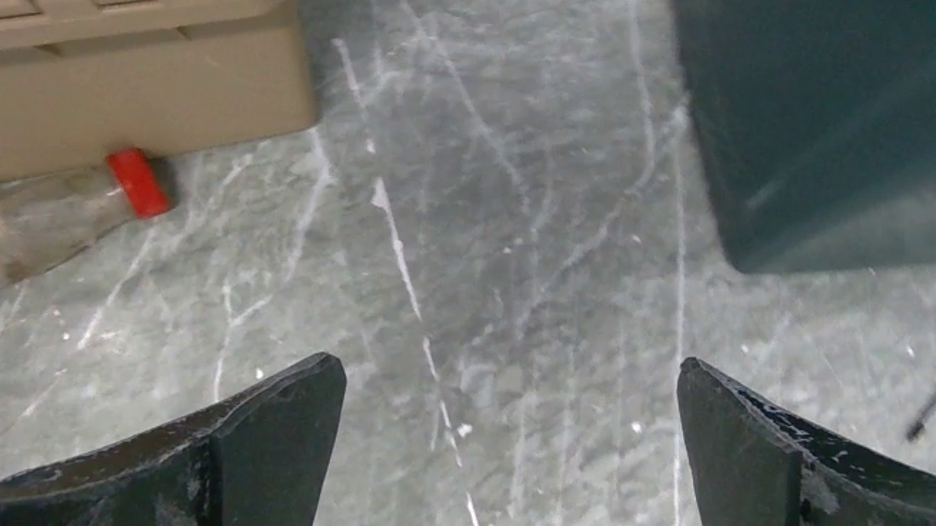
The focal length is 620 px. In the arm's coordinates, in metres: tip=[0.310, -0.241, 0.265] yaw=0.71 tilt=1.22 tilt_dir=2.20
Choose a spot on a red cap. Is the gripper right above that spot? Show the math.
Red cap: pixel (125, 162)
Going straight down, the gripper lands at: (439, 446)
Offset right in the picture ~ -0.191 m
Offset up in the picture ~ 0.149 m
Picture right, in the arm's axes = (cos(yaw), sin(yaw)) = (cos(0.71), sin(0.71)) = (0.758, 0.652)
Picture up, in the arm's axes = (-sin(yaw), cos(yaw)) = (-0.652, 0.758)
Move = offset right * picture right + offset up * picture up = -0.191 * (0.758, 0.652) + 0.149 * (-0.652, 0.758) = (-0.242, -0.012) m
Goal = tip + move = (0.310, -0.241) + (-0.242, -0.012) = (0.068, -0.253) m
Length of the move = sqrt((-0.242)**2 + (-0.012)**2) = 0.242 m
Lined up (within 0.02 m)? 0.242 >= 0.02, so no
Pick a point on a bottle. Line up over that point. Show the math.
Bottle: pixel (12, 227)
Going straight down, the gripper lands at: (439, 446)
Offset right in the picture ~ -0.239 m
Offset up in the picture ~ 0.104 m
Picture right, in the arm's axes = (cos(yaw), sin(yaw)) = (cos(0.71), sin(0.71)) = (0.758, 0.652)
Picture up, in the arm's axes = (-sin(yaw), cos(yaw)) = (-0.652, 0.758)
Move = offset right * picture right + offset up * picture up = -0.239 * (0.758, 0.652) + 0.104 * (-0.652, 0.758) = (-0.249, -0.077) m
Goal = tip + move = (0.310, -0.241) + (-0.249, -0.077) = (0.061, -0.318) m
Length of the move = sqrt((-0.249)**2 + (-0.077)**2) = 0.261 m
Already lined up (within 0.02 m)? 0.261 >= 0.02, so no
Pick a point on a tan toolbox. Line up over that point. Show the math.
Tan toolbox: pixel (133, 26)
Going straight down, the gripper lands at: (439, 446)
Offset right in the picture ~ -0.143 m
Offset up in the picture ~ 0.148 m
Picture right, in the arm's axes = (cos(yaw), sin(yaw)) = (cos(0.71), sin(0.71)) = (0.758, 0.652)
Picture up, in the arm's axes = (-sin(yaw), cos(yaw)) = (-0.652, 0.758)
Move = offset right * picture right + offset up * picture up = -0.143 * (0.758, 0.652) + 0.148 * (-0.652, 0.758) = (-0.205, 0.019) m
Goal = tip + move = (0.310, -0.241) + (-0.205, 0.019) = (0.105, -0.222) m
Length of the move = sqrt((-0.205)**2 + 0.019**2) = 0.206 m
Already lined up (within 0.02 m)? 0.206 >= 0.02, so no
